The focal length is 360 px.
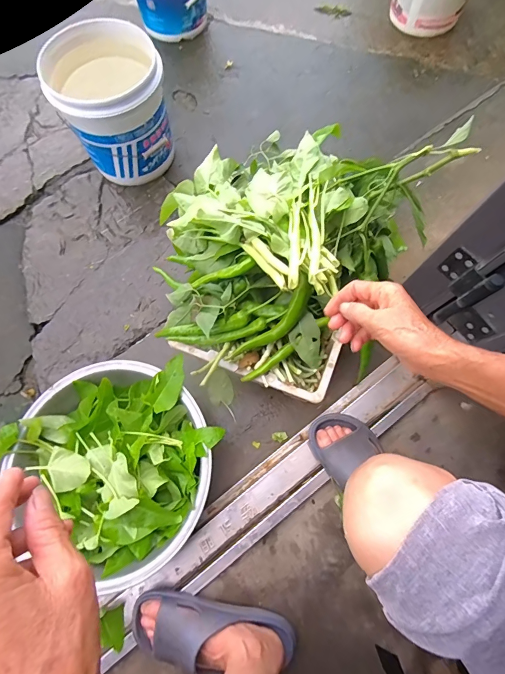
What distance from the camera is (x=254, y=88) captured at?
43.82 inches

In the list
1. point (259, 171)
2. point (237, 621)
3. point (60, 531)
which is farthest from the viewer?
point (259, 171)

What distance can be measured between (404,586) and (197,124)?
1.178m

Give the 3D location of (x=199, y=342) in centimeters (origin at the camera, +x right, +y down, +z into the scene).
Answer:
(-9.3, 0.9, 63.6)

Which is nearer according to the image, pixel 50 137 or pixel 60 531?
pixel 60 531

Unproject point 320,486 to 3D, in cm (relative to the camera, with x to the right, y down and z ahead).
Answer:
(12.0, 26.3, 64.0)

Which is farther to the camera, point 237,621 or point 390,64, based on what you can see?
point 390,64

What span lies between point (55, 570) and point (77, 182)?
103.8 cm

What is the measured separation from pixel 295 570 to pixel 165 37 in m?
1.526

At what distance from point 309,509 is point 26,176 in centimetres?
110.0

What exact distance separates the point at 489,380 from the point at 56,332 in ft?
2.819

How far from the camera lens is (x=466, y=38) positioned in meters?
1.124

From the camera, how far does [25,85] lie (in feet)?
3.787

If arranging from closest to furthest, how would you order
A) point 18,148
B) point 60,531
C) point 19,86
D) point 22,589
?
point 22,589 < point 60,531 < point 18,148 < point 19,86

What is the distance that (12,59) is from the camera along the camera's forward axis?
120.3 cm

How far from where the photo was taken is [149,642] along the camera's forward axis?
55.0 cm

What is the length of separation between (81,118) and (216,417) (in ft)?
2.305

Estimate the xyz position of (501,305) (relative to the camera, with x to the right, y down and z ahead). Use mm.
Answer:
(317, -40, 462)

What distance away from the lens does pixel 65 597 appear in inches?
7.33

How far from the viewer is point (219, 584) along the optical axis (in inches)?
23.49

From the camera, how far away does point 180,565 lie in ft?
1.980

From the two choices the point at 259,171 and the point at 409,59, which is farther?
the point at 409,59

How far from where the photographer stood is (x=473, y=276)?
0.465 meters
